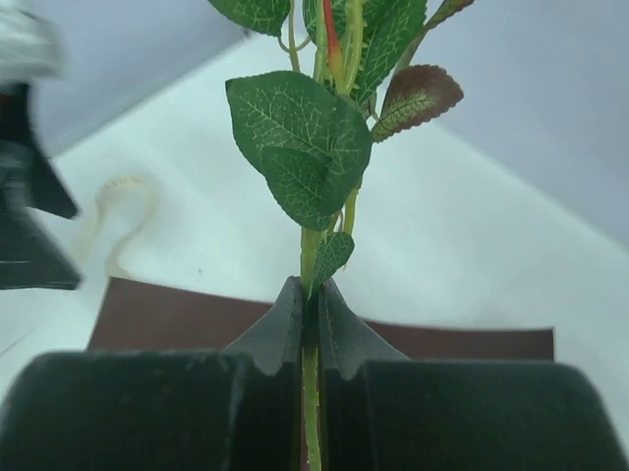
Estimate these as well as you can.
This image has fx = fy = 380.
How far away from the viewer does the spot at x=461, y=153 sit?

around 0.590 m

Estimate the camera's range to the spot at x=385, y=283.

around 0.489 m

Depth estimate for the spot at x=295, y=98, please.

around 0.110 m

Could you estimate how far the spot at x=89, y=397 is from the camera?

around 0.031 m

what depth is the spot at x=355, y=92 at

around 0.117 m

